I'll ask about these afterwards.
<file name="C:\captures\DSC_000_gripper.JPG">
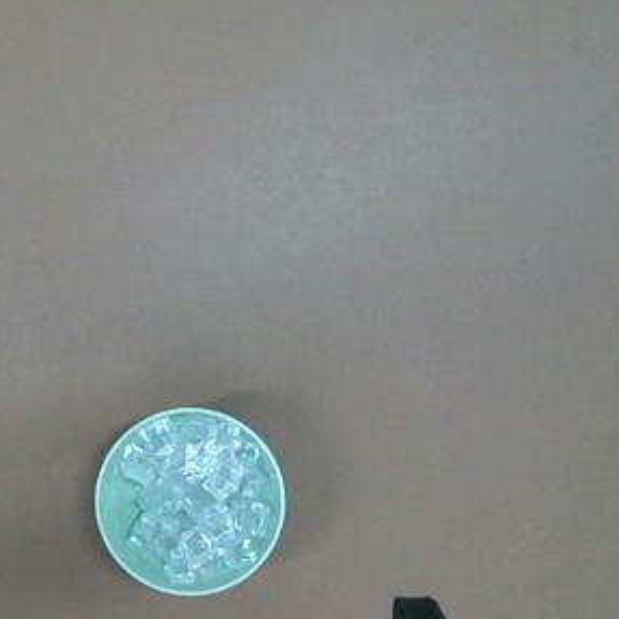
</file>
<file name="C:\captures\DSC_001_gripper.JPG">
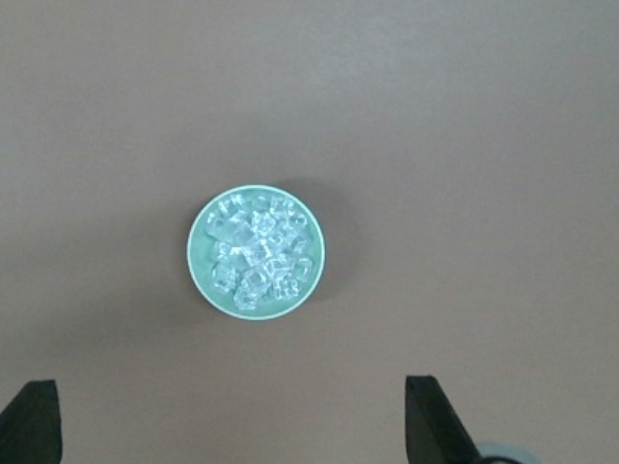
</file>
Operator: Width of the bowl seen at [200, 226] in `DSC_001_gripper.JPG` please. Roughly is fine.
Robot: about 14 centimeters
